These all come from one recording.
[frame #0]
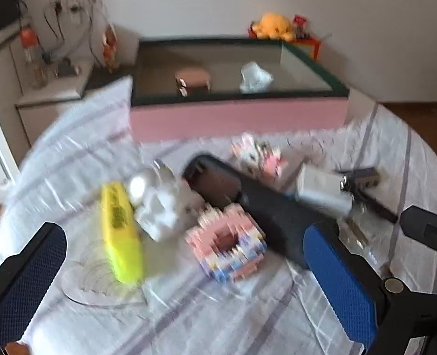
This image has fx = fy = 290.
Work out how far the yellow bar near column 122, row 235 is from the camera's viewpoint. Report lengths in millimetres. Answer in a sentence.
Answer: The distance between the camera and the yellow bar near column 122, row 235 comes out to 210 millimetres.
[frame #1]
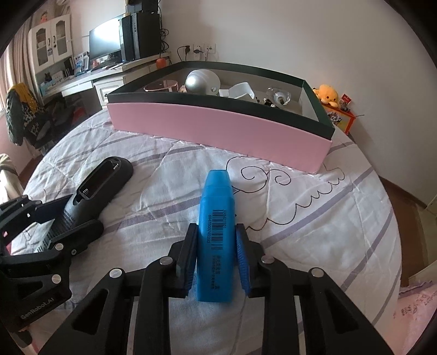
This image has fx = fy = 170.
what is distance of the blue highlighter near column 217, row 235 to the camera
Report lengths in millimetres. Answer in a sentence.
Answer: Along the camera's viewing axis, the blue highlighter near column 217, row 235 is 105 millimetres out.
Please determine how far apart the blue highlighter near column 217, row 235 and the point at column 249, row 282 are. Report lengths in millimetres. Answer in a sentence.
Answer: A straight line from the blue highlighter near column 217, row 235 to the point at column 249, row 282 would be 42 millimetres long.
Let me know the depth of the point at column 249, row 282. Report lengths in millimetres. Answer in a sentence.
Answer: Seen from the camera, the point at column 249, row 282 lies at a depth of 68 millimetres.
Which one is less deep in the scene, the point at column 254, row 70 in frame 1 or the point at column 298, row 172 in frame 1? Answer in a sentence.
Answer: In the depth comparison of the point at column 254, row 70 in frame 1 and the point at column 298, row 172 in frame 1, the closer one is the point at column 298, row 172 in frame 1.
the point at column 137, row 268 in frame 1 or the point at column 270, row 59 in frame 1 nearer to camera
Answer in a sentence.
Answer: Depth-wise, of the point at column 137, row 268 in frame 1 and the point at column 270, row 59 in frame 1, the nearer is the point at column 137, row 268 in frame 1.
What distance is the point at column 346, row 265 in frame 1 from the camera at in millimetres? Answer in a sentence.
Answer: The camera depth at the point at column 346, row 265 in frame 1 is 94 millimetres.
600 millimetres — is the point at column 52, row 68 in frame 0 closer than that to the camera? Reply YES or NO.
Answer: NO
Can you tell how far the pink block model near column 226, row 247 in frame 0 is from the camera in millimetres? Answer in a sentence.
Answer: Seen from the camera, the pink block model near column 226, row 247 in frame 0 lies at a depth of 203 millimetres.
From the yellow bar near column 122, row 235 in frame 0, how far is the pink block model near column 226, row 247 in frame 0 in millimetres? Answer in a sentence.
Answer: The segment joining the yellow bar near column 122, row 235 in frame 0 and the pink block model near column 226, row 247 in frame 0 has a length of 80 millimetres.
